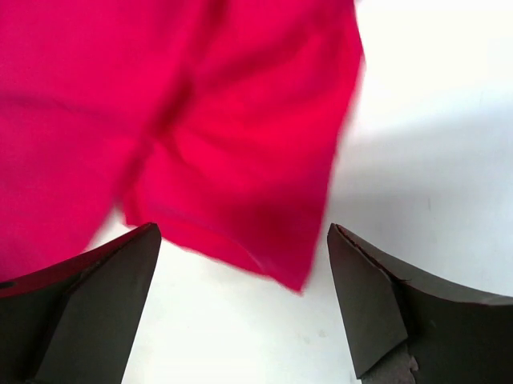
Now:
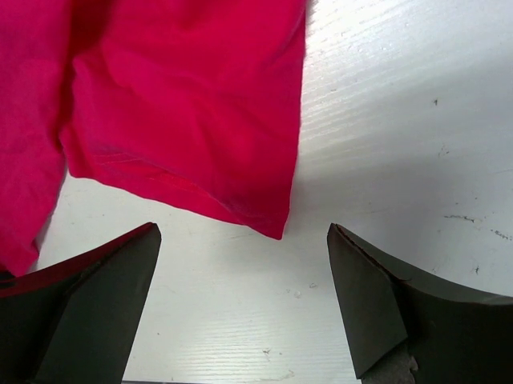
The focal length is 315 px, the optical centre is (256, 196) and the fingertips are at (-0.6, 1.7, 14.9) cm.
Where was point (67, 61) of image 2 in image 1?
[148, 141]
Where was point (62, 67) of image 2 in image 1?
[141, 145]
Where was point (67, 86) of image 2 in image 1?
[142, 160]
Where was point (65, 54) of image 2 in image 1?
[146, 134]
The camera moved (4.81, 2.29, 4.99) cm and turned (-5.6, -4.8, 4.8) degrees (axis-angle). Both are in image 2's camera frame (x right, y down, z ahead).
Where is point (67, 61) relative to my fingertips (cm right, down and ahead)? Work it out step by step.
Match in image 1: (148, 141)
Lens distortion: small
Corrected for the turn = (148, 141) rotated by (5.6, 4.8, -4.8) degrees = (169, 119)
Shift in x = 169 - 67 = 102 px
Pixels from centre = 169 - 256 = -87 px
Depth = (focal length × move right - pixels from centre × move ahead) / shift = (315 × 4.81 - (-87) × 4.99) / 102 = (1515.15 - (-434.13)) / 102 = 1949.28 / 102 = 19.1 cm
Right of the camera ≈ -11.6 cm
Down from the camera ≈ -8.4 cm
Offset = (right, down, depth) - fingertips = (-11.6, -8.4, 19.1) - (-0.6, 1.7, 14.9) = (-11.0, -10.1, 4.2) cm
Is that point where the fingertips would close? no
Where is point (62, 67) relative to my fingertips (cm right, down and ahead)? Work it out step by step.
Match in image 1: (141, 145)
Lens distortion: small
Corrected for the turn = (141, 145) rotated by (5.6, 4.8, -4.8) degrees = (163, 123)
Shift in x = 163 - 62 = 101 px
Pixels from centre = 163 - 256 = -93 px
Depth = (focal length × move right - pixels from centre × move ahead) / shift = (315 × 4.81 - (-93) × 4.99) / 101 = (1515.15 - (-464.07)) / 101 = 1979.22 / 101 = 19.6 cm
Right of the camera ≈ -12.2 cm
Down from the camera ≈ -8.2 cm
Offset = (right, down, depth) - fingertips = (-12.2, -8.2, 19.6) - (-0.6, 1.7, 14.9) = (-11.6, -9.9, 4.7) cm
Is that point where the fingertips would close? no
